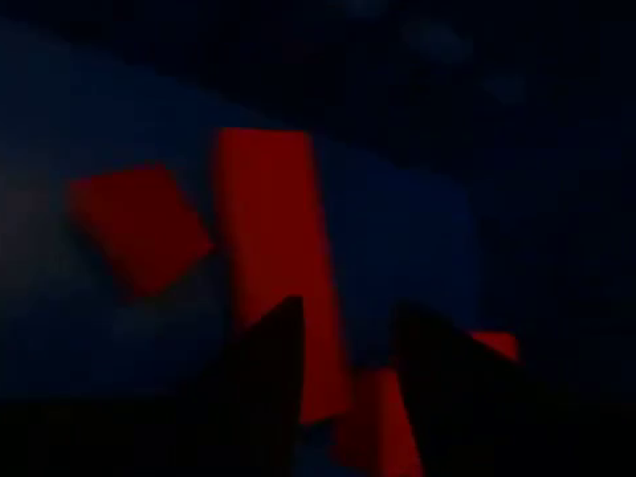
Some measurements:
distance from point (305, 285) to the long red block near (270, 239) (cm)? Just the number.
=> 1.7
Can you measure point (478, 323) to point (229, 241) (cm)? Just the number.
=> 11.0
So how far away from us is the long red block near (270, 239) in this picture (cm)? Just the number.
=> 12.6
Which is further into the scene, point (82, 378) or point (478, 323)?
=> point (478, 323)
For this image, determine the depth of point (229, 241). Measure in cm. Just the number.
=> 12.4
